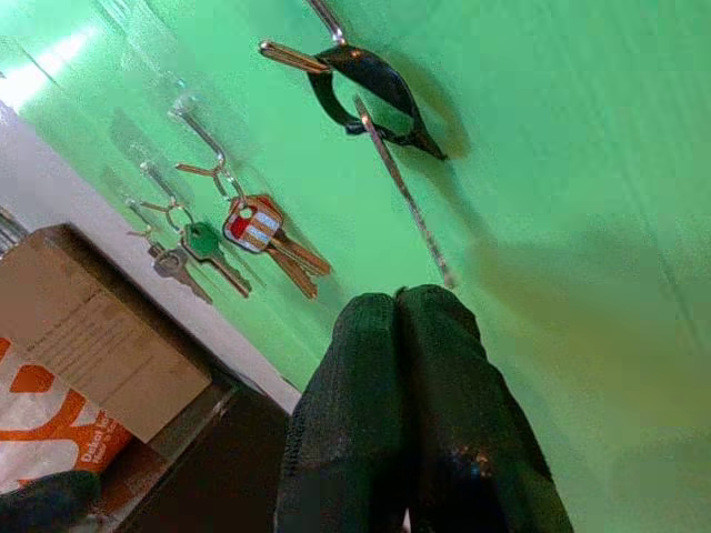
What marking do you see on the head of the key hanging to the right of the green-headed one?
It has red and white stripes, like a flag design.
Please verify whether the lens is less than 4 centimetres from the strap key near (x=378, y=89). Yes or no?
No
Give the depth of pixel (x=149, y=28) relative to the camera. [cm] No need to be exact.
14
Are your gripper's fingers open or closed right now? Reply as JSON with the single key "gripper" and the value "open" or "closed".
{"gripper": "closed"}
What depth would a depth sensor at the camera report for pixel (x=691, y=301) in cm? No need to be exact.
8
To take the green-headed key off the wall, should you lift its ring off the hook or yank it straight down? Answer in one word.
Lift
